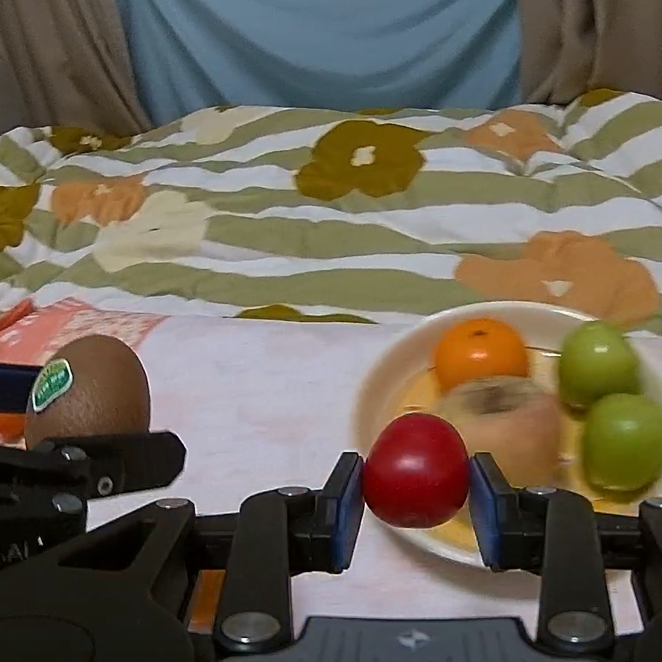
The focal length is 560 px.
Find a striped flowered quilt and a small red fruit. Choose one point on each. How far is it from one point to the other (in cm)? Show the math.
Striped flowered quilt: at (330, 204), depth ~ 93.4 cm
Small red fruit: at (417, 480), depth ~ 12.8 cm
Gap across the image ~ 29.4 cm
Depth gap = 93.4 - 12.8 = 80.6 cm
Distance = sqrt(gap across the image**2 + depth gap**2) = sqrt(29.4**2 + 80.6**2) = 85.8 cm
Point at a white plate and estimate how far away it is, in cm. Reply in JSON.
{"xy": [382, 390], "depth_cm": 34.9}
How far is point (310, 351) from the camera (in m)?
0.410
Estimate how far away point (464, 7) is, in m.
1.300
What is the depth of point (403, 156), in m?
0.951
